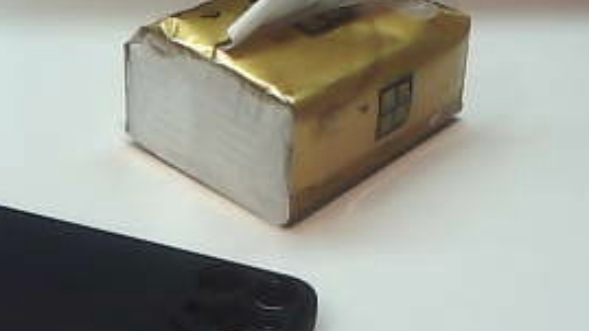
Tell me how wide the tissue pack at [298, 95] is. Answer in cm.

9.3 cm

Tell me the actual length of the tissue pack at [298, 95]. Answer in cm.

15.8 cm

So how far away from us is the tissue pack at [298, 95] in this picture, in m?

0.389 m

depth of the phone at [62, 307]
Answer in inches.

13.5 in

